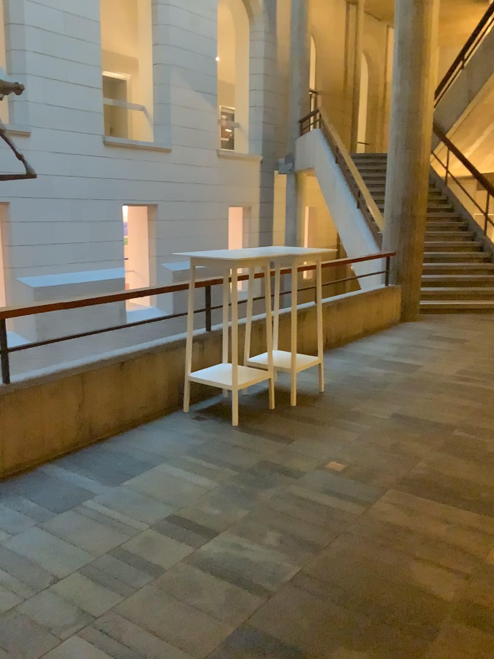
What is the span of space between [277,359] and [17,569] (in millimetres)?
2723

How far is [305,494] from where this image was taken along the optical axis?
3272 millimetres

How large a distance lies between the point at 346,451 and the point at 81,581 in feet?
6.21

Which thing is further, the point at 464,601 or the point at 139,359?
the point at 139,359

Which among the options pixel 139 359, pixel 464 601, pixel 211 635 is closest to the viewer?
pixel 211 635

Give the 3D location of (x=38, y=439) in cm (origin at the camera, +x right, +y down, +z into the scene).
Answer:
(-124, 66, 363)

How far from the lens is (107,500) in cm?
317

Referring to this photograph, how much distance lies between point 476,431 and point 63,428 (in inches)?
107

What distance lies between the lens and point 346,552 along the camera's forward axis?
2728 mm

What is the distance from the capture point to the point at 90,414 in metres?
3.95

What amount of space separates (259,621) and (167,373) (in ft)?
8.13

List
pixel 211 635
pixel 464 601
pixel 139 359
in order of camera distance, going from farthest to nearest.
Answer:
1. pixel 139 359
2. pixel 464 601
3. pixel 211 635

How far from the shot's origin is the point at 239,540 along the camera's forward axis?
281cm

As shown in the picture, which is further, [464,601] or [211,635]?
[464,601]

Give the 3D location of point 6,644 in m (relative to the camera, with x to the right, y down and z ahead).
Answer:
(-0.84, 1.09, 2.13)

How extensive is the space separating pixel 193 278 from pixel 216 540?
6.94 feet

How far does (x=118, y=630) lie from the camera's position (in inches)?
87.3

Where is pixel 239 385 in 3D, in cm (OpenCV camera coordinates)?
(-5, 41, 452)

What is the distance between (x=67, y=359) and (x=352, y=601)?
2.37 m

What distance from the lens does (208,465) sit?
3.62 metres

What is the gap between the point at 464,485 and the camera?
3377 mm

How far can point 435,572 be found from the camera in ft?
8.48
